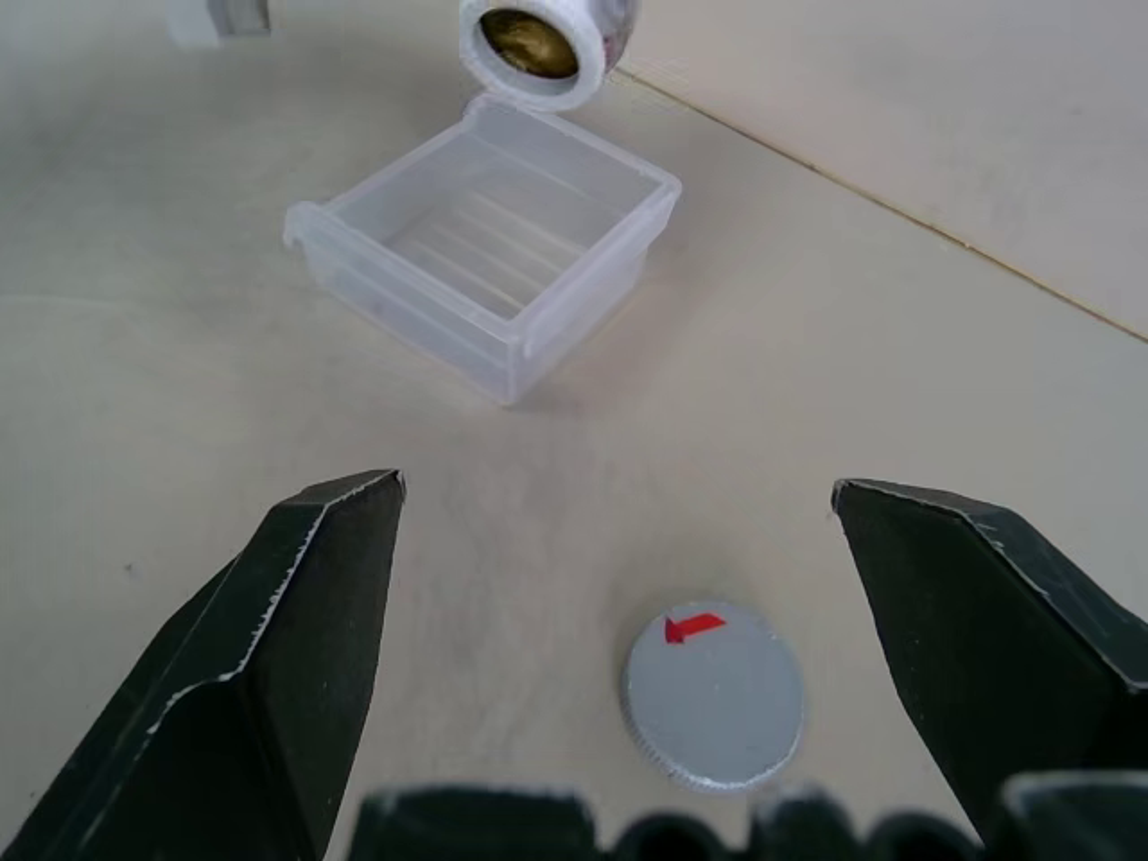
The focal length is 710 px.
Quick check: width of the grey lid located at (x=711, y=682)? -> 5.0 cm
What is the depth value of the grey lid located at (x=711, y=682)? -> 19.6 cm
